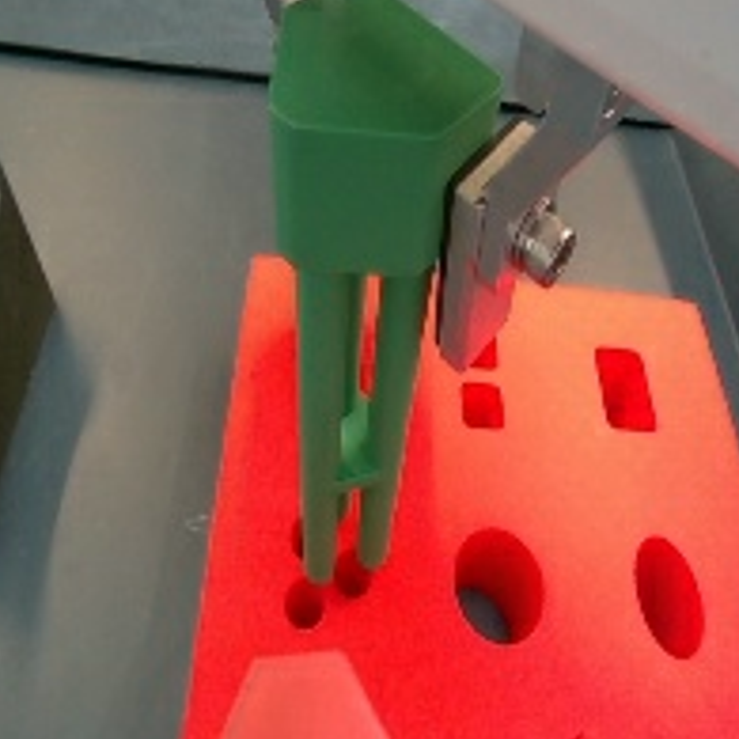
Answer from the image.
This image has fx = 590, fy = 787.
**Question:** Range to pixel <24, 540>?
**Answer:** Looks like 27.4cm.

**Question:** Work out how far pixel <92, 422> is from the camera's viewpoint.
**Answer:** I'd say 30.4cm.

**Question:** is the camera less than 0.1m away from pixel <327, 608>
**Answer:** No

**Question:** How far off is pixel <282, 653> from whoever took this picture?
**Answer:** The depth is 21.2cm.

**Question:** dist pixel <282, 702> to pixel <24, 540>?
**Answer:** That's roughly 21.9cm.

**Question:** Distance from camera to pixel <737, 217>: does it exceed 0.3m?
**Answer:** Yes

